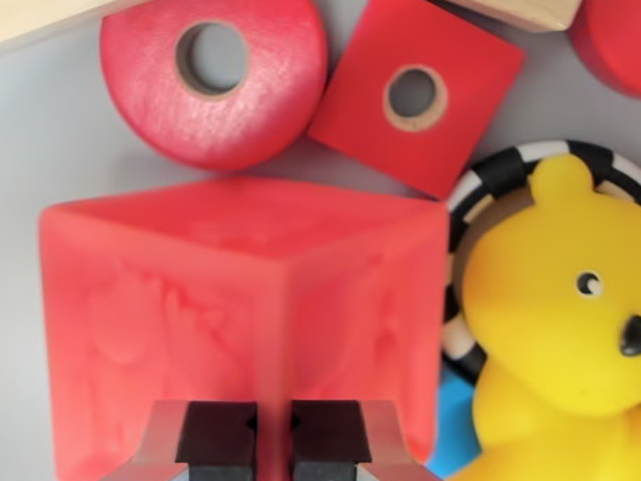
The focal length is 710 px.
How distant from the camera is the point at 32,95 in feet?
0.532

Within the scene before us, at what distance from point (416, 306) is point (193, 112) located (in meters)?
0.061

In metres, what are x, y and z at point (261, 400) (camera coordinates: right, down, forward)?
(-0.009, 0.024, 0.105)

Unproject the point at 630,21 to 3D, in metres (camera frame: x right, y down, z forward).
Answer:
(0.062, -0.044, 0.143)

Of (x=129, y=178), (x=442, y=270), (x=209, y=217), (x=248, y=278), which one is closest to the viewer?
(x=248, y=278)

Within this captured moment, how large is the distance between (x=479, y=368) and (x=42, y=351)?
0.357 feet

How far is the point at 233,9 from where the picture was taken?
14.2 centimetres

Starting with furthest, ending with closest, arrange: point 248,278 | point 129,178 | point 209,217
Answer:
point 129,178
point 209,217
point 248,278

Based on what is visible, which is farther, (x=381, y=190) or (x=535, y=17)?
(x=381, y=190)

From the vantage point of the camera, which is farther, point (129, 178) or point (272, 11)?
point (129, 178)

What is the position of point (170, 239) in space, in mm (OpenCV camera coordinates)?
(-23, 0, 108)

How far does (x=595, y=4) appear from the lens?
0.143 meters

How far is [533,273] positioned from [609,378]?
24mm

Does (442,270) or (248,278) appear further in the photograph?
(442,270)

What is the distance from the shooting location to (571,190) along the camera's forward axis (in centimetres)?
14.7

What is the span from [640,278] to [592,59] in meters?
0.048

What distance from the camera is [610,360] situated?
13.6 centimetres

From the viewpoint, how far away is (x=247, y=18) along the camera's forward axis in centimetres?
14.2

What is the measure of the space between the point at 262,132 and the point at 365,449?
3.00 inches

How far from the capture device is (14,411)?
0.184 m

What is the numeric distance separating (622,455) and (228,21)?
0.396 feet

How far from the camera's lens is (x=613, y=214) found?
0.467 ft

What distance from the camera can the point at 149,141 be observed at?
5.89 inches
